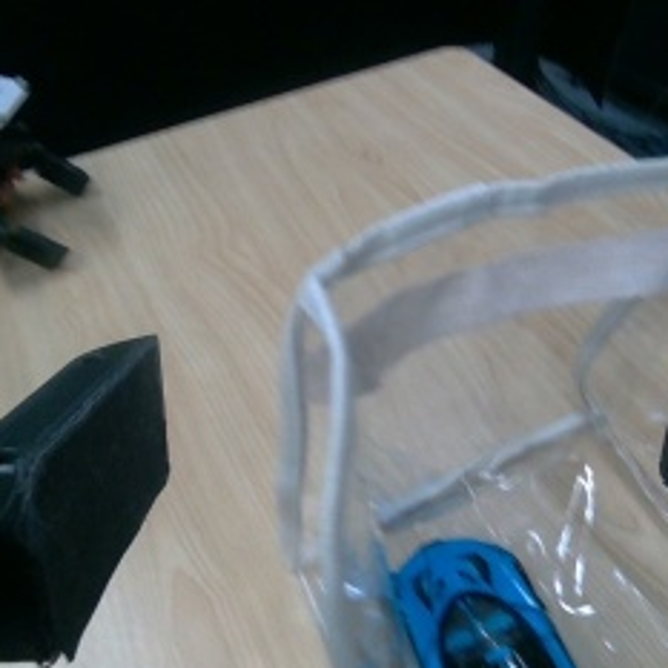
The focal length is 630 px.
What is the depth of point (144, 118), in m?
0.69
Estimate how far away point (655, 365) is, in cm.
40.4
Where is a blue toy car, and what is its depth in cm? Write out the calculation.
Position in the image: (480, 629)
Edges: (419, 658), (537, 599)
Size in the image = sqrt((537 - 419)**2 + (658 - 599)**2) = 132 px
True size ~ 6.0 cm
Depth = focal length * true size / size in the image = 630 * 6.0 / 132 = 28.6 cm
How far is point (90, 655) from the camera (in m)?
0.30
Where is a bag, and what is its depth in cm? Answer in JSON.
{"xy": [485, 405], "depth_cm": 38.8}
